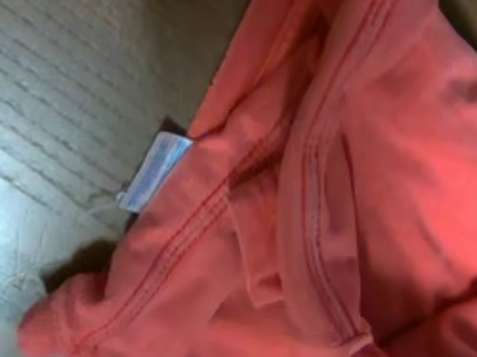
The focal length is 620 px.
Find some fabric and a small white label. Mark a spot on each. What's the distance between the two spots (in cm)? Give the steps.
Fabric: pixel (384, 266), depth ≈ 24.4 cm
Small white label: pixel (172, 144), depth ≈ 21.8 cm
Difference across the image ≈ 9.2 cm
Depth difference = 24.4 - 21.8 = 2.6 cm
Total distance = √(difference across the image² + depth difference²) = √(9.2² + 2.6²) = 9.6 cm
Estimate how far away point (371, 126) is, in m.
0.22
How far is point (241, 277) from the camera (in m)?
0.23
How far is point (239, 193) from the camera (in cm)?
21.3
